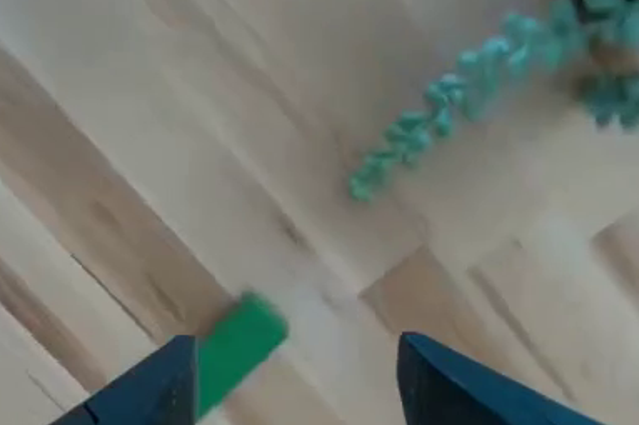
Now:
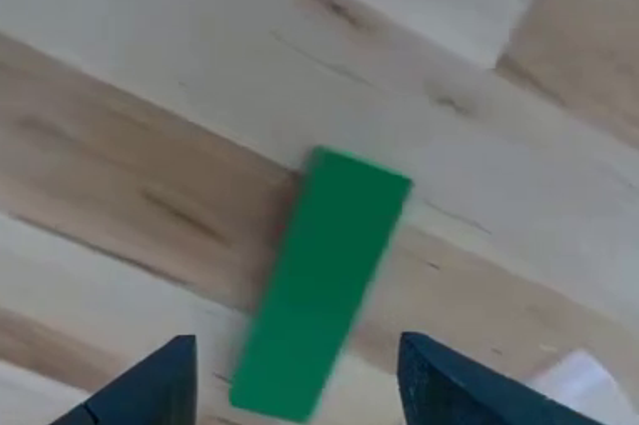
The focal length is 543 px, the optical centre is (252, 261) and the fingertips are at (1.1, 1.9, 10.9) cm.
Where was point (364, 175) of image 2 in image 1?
[265, 319]
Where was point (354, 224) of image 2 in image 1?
[249, 341]
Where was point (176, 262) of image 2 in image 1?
[150, 321]
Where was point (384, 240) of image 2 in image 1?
[261, 357]
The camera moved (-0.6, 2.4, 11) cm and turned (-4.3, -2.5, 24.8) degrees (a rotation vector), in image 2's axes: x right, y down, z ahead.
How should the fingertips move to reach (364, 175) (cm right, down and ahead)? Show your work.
Same point in image 1: (265, 319)
Lens distortion: small
Corrected for the turn = (265, 319) rotated by (4.3, 2.5, -24.8) degrees = (302, 264)
Disparity in y = 264 − 175 = 89 px
Pixels from centre = 264 − 261 = 3 px
Depth = (focal length × move down − pixels from centre × move ahead) ÷ disparity = (543 × 2.4 − 3 × 11) ÷ 89 = (1303.2 − 33) ÷ 89 = 1270.2 ÷ 89 = 14.3 cm
Right of the camera = (x − centre x) × depth ÷ focal length = (364 − 252) × 14.3 ÷ 543 = 2.9 cm
Down from the camera = (y − centre y) × depth ÷ focal length = (175 − 261) × 14.3 ÷ 543 = -2.3 cm
Offset = (right, down, depth) − fingertips = (2.9, -2.3, 14.3) − (1.1, 1.9, 10.9) = (1.8, -4.2, 3.4) cm
Would the fingertips close on that exact spot? no
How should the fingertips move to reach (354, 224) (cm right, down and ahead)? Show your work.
Same point in image 1: (249, 341)
Lens distortion: small
Corrected for the turn = (249, 341) rotated by (4.3, 2.5, -24.8) degrees = (297, 290)
Disparity in y = 290 − 224 = 66 px
Pixels from centre = 290 − 261 = 29 px
Depth = (focal length × move down − pixels from centre × move ahead) ÷ disparity = (543 × 2.4 − 29 × 11) ÷ 66 = (1303.2 − 319) ÷ 66 = 984.2 ÷ 66 = 14.9 cm
Right of the camera = (x − centre x) × depth ÷ focal length = (354 − 252) × 14.9 ÷ 543 = 2.8 cm
Down from the camera = (y − centre y) × depth ÷ focal length = (224 − 261) × 14.9 ÷ 543 = -1.0 cm
Offset = (right, down, depth) − fingertips = (2.8, -1.0, 14.9) − (1.1, 1.9, 10.9) = (1.7, -2.9, 4.0) cm
Would the fingertips close on that exact spot? no
